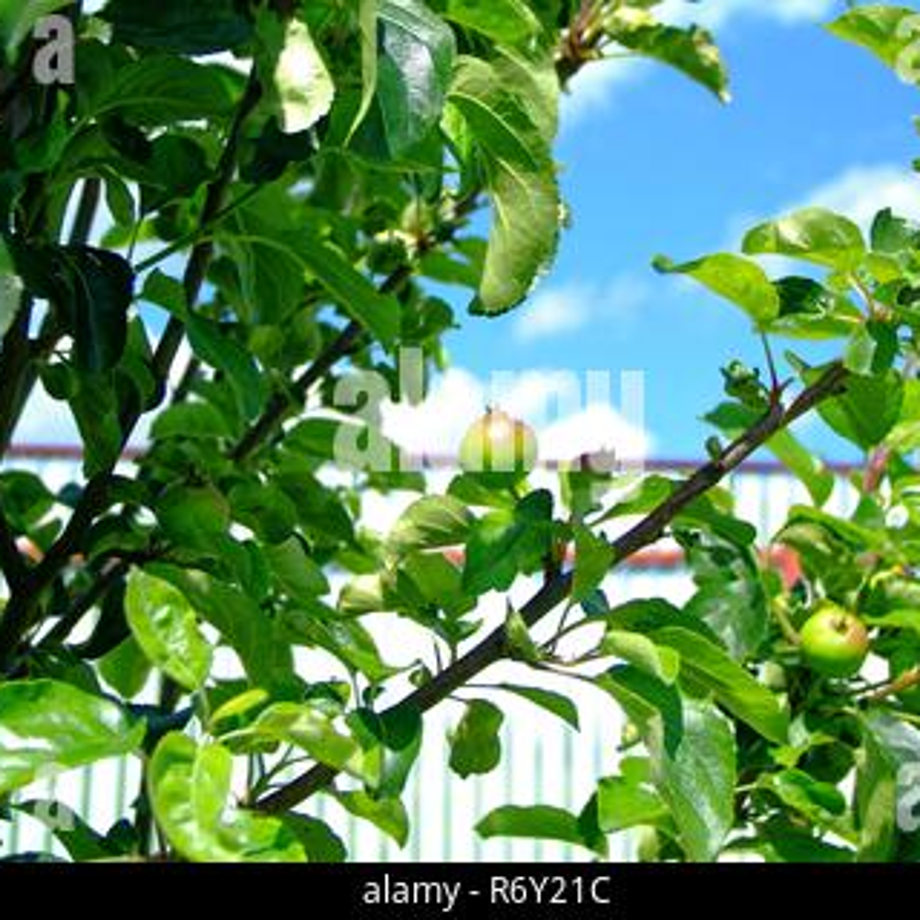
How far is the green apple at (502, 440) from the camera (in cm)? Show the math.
Endpoints: (460, 443), (537, 442)
True size ≈ 4.8 cm
Apparent size = √((537 − 460)² + (443 − 442)²) = 77 px
Focal length ≈ 1890 px
Depth = focal length × true size / apparent size = 1890 × 4.8 / 77 = 117.8 cm
